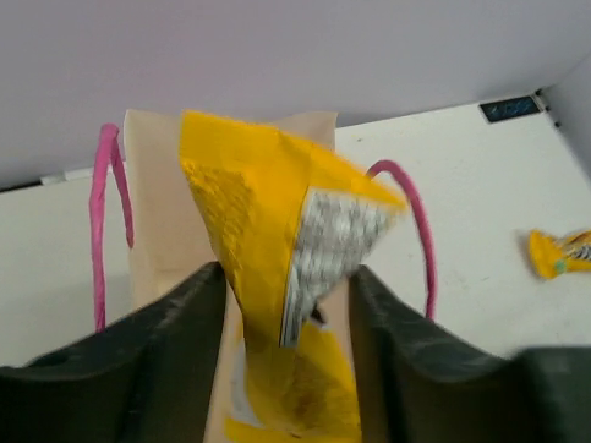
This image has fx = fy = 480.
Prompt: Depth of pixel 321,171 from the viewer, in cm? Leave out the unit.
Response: 11.5

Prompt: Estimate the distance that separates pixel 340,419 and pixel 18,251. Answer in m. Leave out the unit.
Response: 0.404

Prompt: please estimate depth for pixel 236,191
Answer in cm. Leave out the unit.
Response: 11.4

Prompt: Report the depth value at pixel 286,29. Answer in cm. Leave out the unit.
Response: 41.6

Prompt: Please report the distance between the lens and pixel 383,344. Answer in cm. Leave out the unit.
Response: 8.6

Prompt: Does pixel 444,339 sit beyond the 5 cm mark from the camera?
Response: yes

